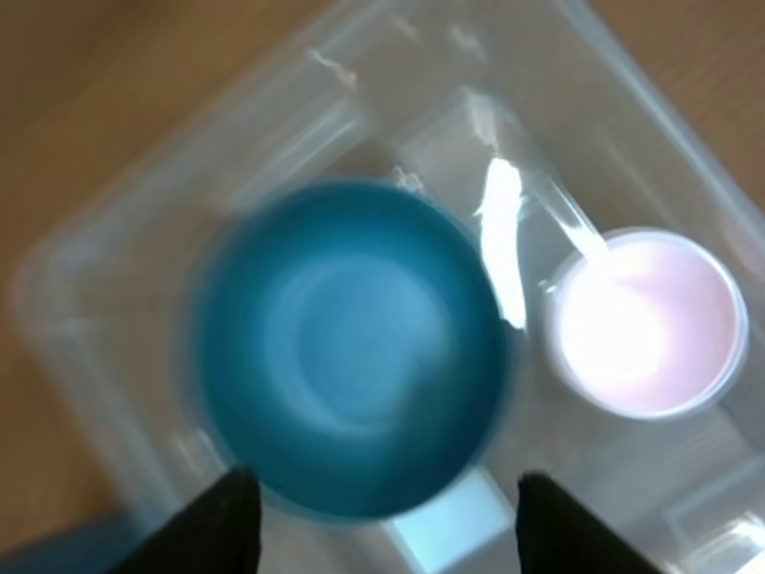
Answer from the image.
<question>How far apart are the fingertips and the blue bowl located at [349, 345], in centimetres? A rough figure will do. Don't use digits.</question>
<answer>Twenty-four centimetres.</answer>
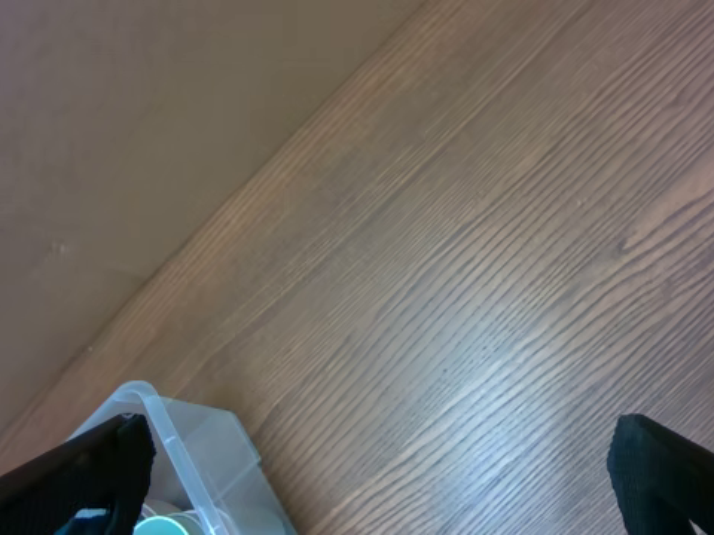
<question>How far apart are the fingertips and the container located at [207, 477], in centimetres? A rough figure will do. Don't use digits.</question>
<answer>Thirty-five centimetres.</answer>
